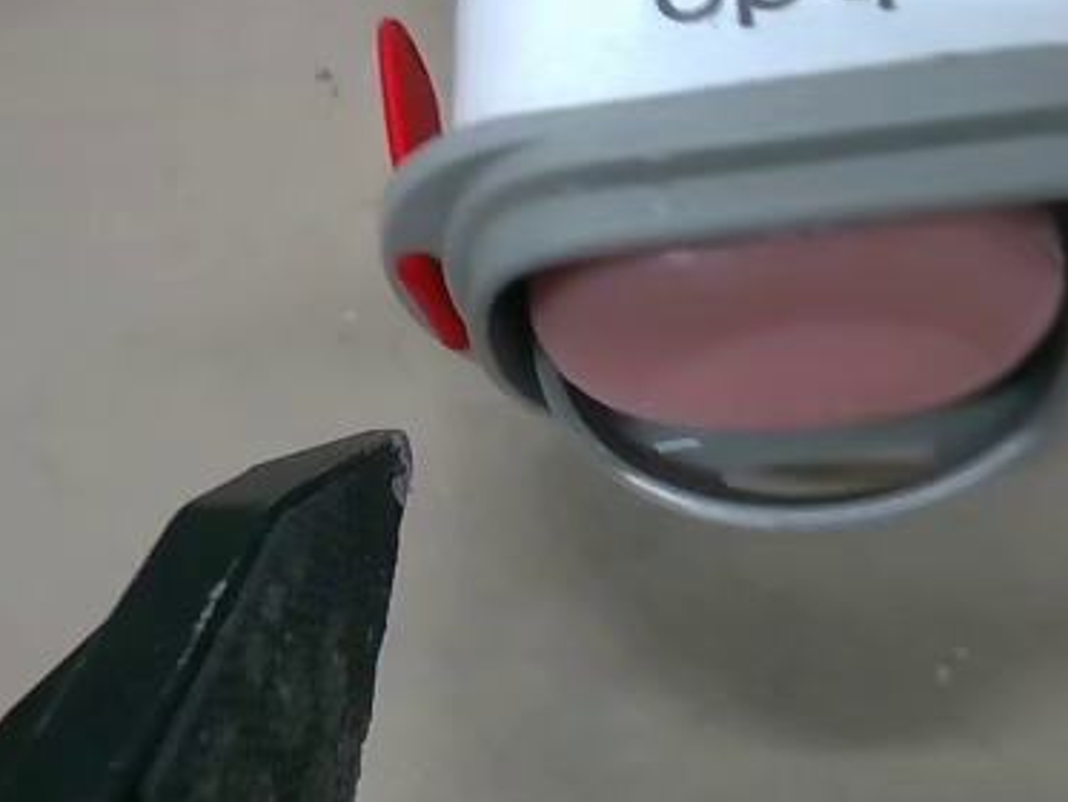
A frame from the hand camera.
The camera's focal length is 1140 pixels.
How long do you think the pink soap bar at column 866, row 322 is? Tell me briefly.
=> 44 mm.
At what distance from the camera does the pink soap bar at column 866, row 322 appear? Tell me briefly.
=> Roughly 97 mm from the viewpoint.
